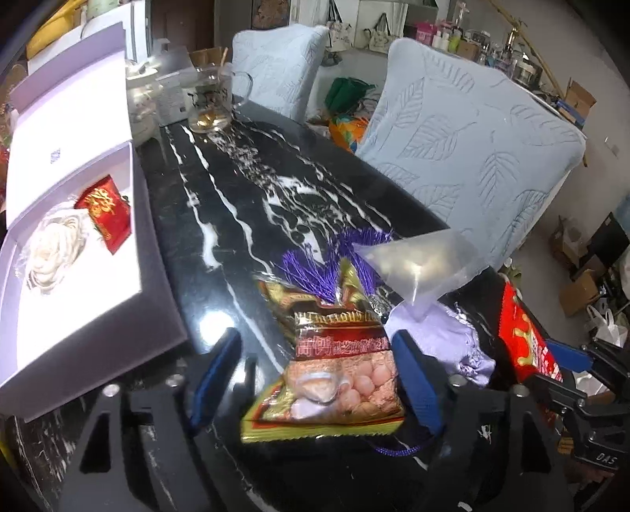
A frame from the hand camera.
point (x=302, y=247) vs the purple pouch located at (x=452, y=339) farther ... Point (x=302, y=247)
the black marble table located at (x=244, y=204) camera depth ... 8.3 inches
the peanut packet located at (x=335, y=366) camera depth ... 3.4 inches
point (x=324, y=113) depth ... 71.6 inches
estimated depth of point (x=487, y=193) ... 13.4 inches
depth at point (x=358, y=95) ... 60.7 inches
